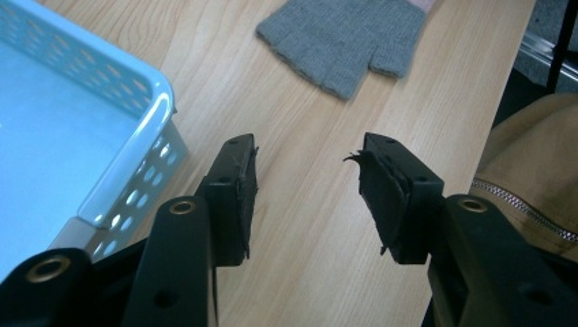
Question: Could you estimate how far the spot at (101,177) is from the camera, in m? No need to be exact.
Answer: approximately 0.11 m

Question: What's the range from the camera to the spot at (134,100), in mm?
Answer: approximately 165 mm

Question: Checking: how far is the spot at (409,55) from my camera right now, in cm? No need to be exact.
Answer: approximately 23 cm

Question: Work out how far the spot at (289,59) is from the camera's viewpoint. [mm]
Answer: approximately 223 mm

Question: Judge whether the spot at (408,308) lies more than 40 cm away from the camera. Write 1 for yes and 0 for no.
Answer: 0

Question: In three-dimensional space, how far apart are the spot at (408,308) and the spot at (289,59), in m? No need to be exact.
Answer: approximately 0.19 m

